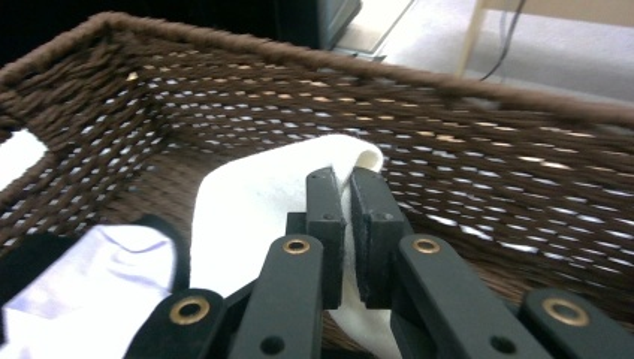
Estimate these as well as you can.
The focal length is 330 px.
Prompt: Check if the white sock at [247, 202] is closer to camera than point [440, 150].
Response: yes

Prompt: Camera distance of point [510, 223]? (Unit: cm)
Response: 19.7 centimeters from the camera.

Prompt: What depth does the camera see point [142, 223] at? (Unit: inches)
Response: Approximately 9.2 inches.

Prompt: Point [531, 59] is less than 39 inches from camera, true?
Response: no

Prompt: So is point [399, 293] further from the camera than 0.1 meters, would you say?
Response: no

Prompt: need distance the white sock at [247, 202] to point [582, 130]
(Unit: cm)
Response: That's roughly 14.8 centimeters.

